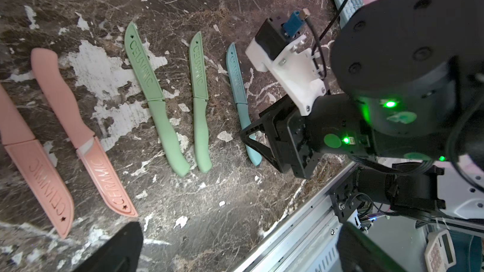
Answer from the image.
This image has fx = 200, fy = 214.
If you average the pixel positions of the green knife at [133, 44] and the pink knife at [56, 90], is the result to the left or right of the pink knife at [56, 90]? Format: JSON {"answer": "right"}
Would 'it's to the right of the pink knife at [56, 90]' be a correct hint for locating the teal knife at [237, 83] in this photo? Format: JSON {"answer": "yes"}
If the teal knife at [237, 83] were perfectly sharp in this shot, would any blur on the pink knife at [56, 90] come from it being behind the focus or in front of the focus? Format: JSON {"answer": "in front of the focus"}
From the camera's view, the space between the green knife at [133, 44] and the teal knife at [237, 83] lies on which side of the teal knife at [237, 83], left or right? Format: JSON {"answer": "left"}
